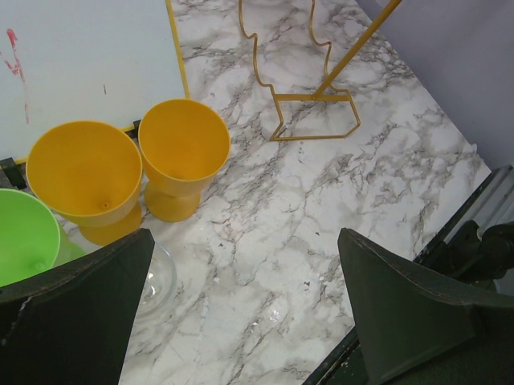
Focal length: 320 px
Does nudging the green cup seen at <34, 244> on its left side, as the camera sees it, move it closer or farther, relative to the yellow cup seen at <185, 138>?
closer
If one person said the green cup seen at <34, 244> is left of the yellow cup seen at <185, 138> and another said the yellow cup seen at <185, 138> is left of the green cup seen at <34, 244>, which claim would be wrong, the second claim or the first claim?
the second claim
